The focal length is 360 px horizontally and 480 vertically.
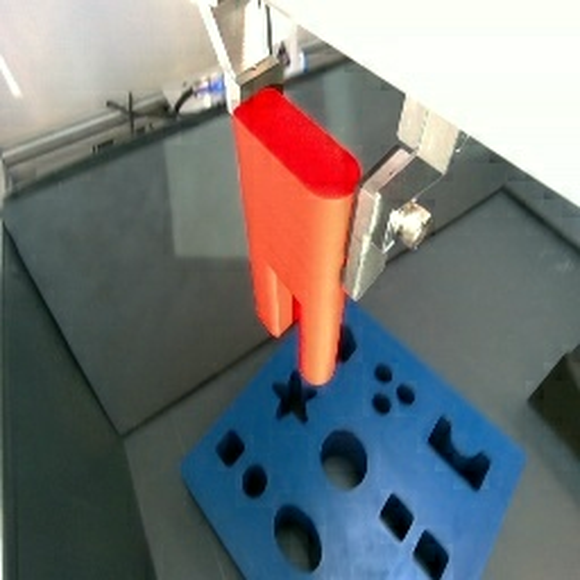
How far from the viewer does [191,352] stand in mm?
409

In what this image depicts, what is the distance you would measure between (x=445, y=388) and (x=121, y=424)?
0.343m

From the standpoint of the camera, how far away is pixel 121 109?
77.7cm

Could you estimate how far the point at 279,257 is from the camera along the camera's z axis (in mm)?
144

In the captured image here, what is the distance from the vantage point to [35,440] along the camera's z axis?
0.866 ft

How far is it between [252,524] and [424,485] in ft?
0.500

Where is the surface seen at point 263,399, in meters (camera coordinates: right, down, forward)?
(-0.019, 0.081, 0.355)

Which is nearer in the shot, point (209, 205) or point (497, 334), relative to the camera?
point (209, 205)

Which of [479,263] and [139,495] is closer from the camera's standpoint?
[139,495]

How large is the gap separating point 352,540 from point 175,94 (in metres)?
0.728

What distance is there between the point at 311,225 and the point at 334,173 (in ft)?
0.046

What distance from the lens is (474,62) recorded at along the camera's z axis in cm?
6.7

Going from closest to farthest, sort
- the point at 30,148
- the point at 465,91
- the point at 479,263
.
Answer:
the point at 465,91
the point at 479,263
the point at 30,148

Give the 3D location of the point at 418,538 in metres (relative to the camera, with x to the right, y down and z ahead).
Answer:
(0.112, 0.153, 0.291)

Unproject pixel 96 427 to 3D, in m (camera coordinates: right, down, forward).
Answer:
(-0.186, 0.101, 0.351)

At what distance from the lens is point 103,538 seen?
28.5cm

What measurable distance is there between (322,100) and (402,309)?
229 millimetres

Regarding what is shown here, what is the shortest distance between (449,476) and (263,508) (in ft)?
0.547

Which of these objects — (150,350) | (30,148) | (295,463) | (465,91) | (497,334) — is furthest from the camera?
(30,148)

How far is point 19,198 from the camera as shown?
34.1 cm

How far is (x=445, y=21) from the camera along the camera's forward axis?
69mm

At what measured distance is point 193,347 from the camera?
410mm

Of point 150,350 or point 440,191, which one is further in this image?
point 440,191
